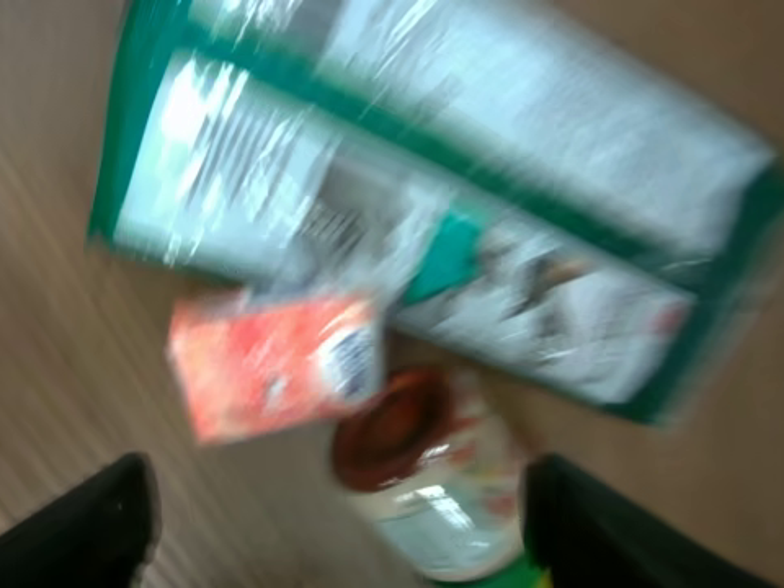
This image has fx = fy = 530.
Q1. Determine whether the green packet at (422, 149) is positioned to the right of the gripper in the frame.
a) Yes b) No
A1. a)

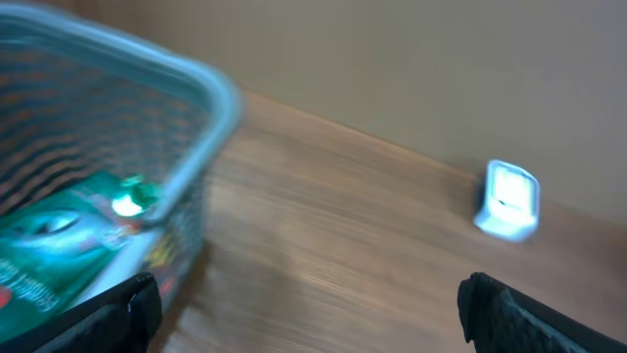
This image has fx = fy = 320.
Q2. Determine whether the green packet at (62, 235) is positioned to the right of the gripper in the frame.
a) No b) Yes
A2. a)

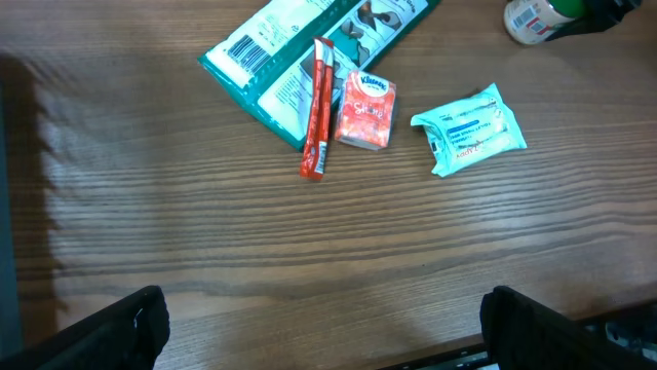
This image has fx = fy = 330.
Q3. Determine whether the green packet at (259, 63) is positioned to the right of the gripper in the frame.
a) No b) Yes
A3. a)

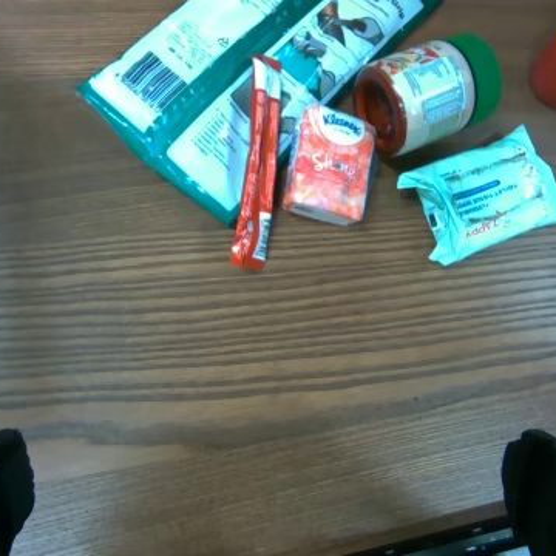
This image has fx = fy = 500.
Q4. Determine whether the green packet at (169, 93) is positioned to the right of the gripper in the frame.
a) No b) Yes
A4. a)

